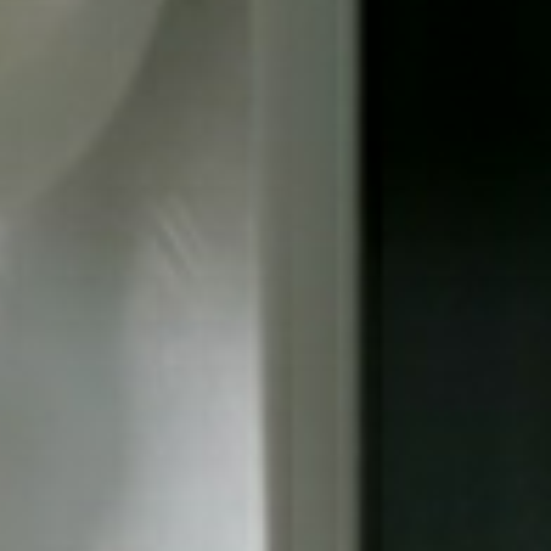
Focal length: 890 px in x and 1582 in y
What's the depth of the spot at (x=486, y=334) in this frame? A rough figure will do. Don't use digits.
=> nine centimetres
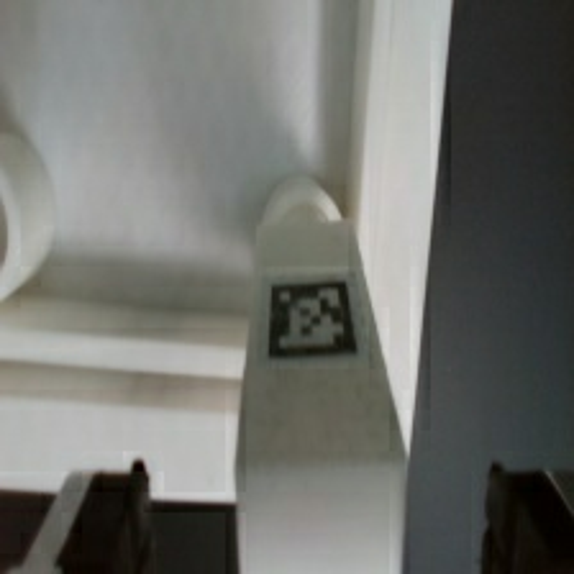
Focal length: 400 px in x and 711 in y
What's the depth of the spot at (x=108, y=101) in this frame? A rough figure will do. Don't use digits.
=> fifteen centimetres
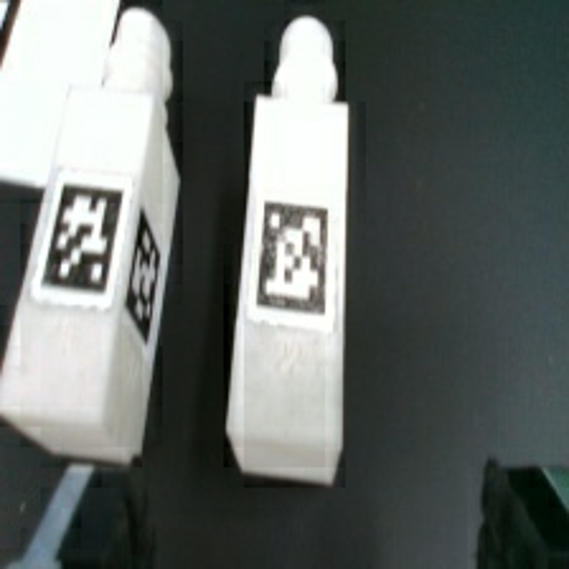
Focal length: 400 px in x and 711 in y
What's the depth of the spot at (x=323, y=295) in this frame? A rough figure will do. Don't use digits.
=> eleven centimetres
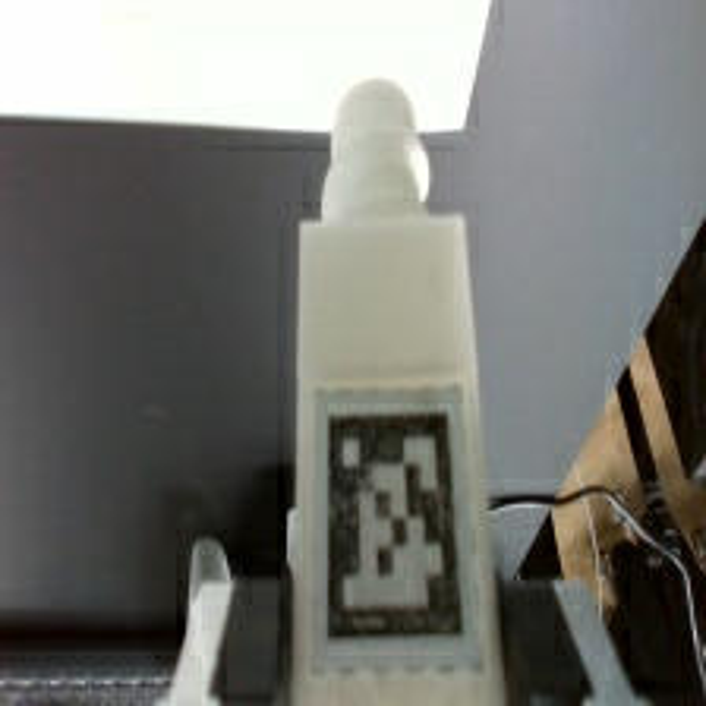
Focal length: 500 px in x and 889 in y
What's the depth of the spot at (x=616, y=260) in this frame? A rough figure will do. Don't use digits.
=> twenty-six centimetres
